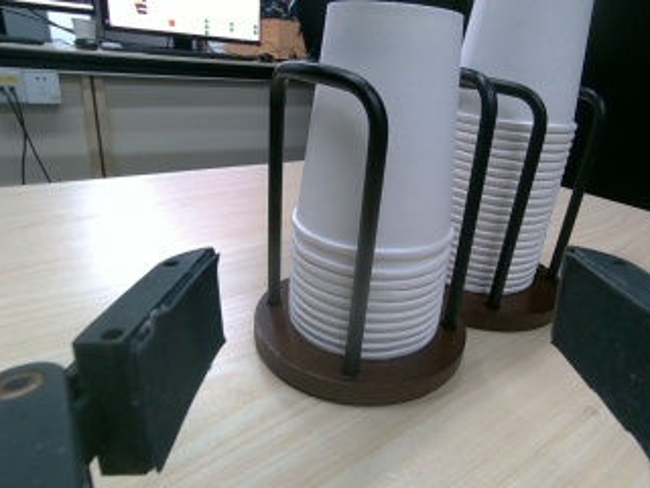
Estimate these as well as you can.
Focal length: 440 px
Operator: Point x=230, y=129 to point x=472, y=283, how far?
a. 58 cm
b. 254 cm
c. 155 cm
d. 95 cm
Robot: c
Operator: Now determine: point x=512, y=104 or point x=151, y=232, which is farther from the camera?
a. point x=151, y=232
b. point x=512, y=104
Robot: a
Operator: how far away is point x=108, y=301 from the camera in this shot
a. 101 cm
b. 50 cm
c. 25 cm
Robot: c
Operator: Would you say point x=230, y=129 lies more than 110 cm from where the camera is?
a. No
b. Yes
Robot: b
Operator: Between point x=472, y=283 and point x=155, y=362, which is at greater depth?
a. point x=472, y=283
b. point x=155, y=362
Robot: a
